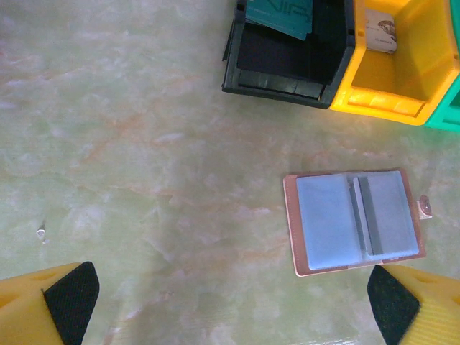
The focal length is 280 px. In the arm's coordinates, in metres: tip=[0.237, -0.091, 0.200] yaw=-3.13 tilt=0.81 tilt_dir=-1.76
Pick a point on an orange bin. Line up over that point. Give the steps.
Orange bin: pixel (399, 86)
Going straight down, the gripper lands at: (193, 255)
Offset right in the image ≈ 0.252 m
Offset up in the image ≈ 0.210 m
Image right, in the arm's axes = (cos(yaw), sin(yaw)) = (cos(-3.13), sin(-3.13)) = (-1.000, -0.012)
Image up, in the arm's axes = (-sin(yaw), cos(yaw)) = (0.012, -1.000)
Move = offset right · image right + offset up · image up = 0.252 · (-1.000, -0.012) + 0.210 · (0.012, -1.000) = (-0.249, -0.213) m
New position = tip + move = (0.237, -0.091) + (-0.249, -0.213) = (-0.012, -0.304) m
Length of the move = √((-0.249)² + (-0.213)²) = 0.328 m
Lined up before the move (within 0.02 m)? 0.328 ≥ 0.02, so no
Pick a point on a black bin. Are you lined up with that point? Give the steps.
Black bin: pixel (272, 65)
Going straight down, the gripper lands at: (193, 255)
Offset right in the image ≈ 0.082 m
Offset up in the image ≈ 0.219 m
Image right, in the arm's axes = (cos(yaw), sin(yaw)) = (cos(-3.13), sin(-3.13)) = (-1.000, -0.012)
Image up, in the arm's axes = (-sin(yaw), cos(yaw)) = (0.012, -1.000)
Move = offset right · image right + offset up · image up = 0.082 · (-1.000, -0.012) + 0.219 · (0.012, -1.000) = (-0.079, -0.220) m
New position = tip + move = (0.237, -0.091) + (-0.079, -0.220) = (0.158, -0.311) m
Length of the move = √((-0.079)² + (-0.220)²) = 0.234 m
Lined up (within 0.02 m)? 0.234 ≥ 0.02, so no
